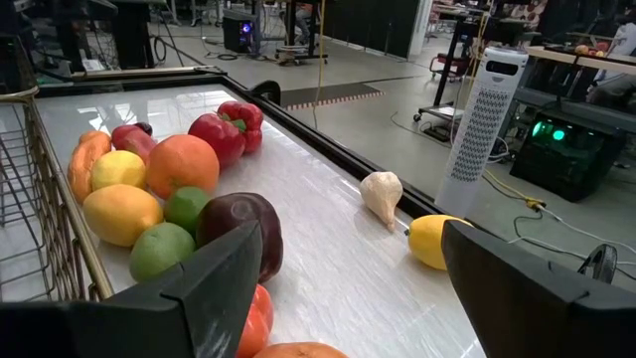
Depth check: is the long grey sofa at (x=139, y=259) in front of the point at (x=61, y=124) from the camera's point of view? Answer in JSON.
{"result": null}
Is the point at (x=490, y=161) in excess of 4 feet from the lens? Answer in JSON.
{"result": true}
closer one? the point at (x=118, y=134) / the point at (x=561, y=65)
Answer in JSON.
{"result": "point at (x=118, y=134)"}
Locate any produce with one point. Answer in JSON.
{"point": [181, 164]}
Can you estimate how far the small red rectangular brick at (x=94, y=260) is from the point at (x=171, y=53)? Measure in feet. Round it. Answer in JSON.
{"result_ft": null}
